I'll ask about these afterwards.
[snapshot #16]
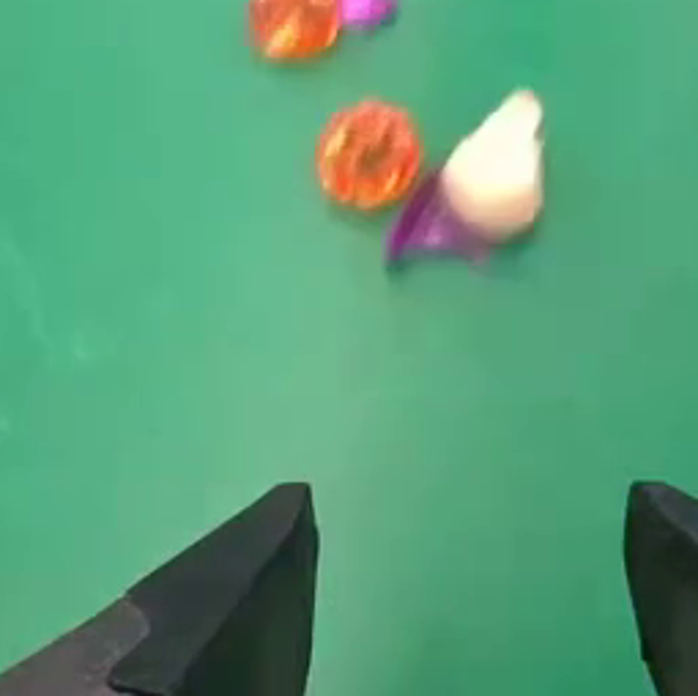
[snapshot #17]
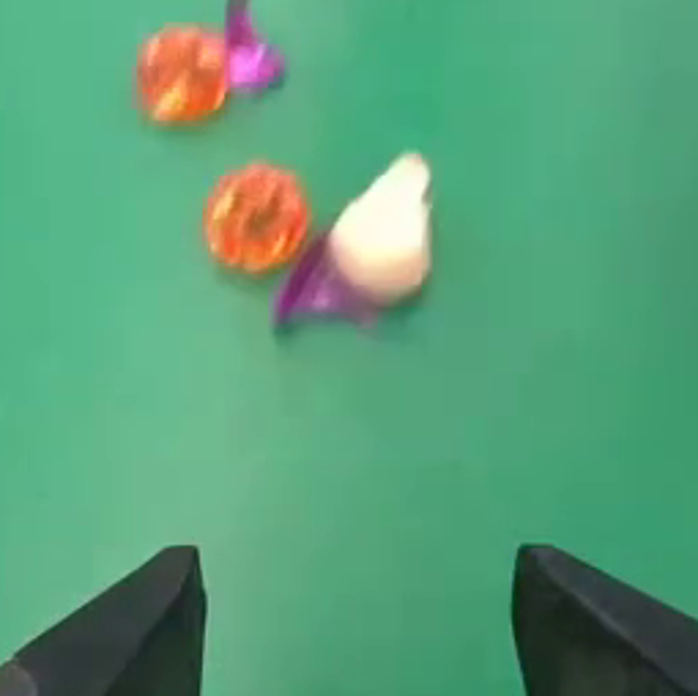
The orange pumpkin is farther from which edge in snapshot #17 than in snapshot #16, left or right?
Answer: right
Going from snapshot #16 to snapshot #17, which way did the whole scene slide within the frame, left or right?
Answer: left
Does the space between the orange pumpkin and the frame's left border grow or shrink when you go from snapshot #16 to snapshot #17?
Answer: shrink
